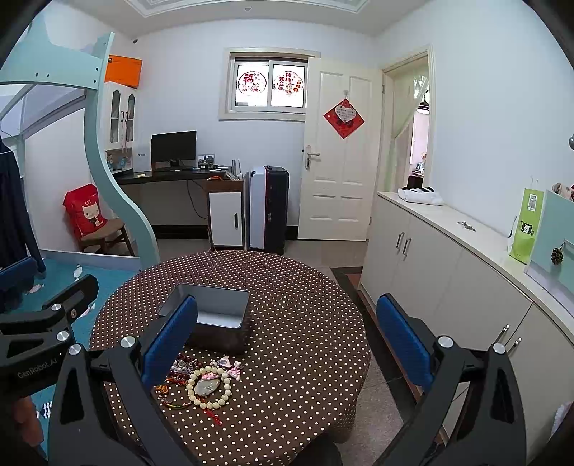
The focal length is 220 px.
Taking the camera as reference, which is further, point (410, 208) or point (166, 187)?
point (166, 187)

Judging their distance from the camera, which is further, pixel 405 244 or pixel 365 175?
pixel 365 175

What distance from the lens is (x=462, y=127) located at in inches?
38.11

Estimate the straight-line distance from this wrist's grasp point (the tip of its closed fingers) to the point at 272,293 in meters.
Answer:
0.366

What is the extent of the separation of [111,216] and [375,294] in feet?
7.771

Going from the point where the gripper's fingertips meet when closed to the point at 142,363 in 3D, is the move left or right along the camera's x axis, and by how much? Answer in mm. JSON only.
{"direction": "left", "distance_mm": 56}

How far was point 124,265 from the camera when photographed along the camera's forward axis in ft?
2.908

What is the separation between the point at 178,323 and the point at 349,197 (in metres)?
2.395

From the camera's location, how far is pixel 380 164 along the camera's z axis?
7.234 feet

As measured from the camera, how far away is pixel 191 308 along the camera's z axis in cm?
10.9

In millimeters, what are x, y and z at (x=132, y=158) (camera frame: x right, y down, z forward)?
(-1693, -822, 1900)

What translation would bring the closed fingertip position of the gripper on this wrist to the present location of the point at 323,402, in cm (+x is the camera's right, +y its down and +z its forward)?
(5.1, 20.0, 11.3)

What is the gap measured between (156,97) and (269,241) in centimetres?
197.8

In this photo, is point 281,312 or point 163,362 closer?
point 163,362

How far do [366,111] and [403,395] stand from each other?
2.443m

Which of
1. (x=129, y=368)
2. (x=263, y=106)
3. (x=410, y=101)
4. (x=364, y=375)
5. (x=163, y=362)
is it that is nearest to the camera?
(x=129, y=368)

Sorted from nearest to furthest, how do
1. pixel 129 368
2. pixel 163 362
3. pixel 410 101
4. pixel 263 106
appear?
pixel 129 368
pixel 163 362
pixel 410 101
pixel 263 106

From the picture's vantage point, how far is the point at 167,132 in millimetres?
1908

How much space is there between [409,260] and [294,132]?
170.6 centimetres

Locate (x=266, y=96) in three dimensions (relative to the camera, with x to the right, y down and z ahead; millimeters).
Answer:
(-220, -1492, 2065)

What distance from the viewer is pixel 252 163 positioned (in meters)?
2.183

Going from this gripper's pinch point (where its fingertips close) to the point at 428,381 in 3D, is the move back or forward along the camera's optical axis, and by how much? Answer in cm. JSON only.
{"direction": "back", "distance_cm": 7.2}

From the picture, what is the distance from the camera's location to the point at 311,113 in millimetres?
1965

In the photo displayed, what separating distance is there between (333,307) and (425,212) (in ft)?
2.808

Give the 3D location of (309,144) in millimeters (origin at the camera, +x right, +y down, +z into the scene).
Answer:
(227, -896, 2086)

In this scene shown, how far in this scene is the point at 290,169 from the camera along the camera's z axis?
7.377 feet

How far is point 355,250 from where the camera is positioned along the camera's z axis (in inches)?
91.56
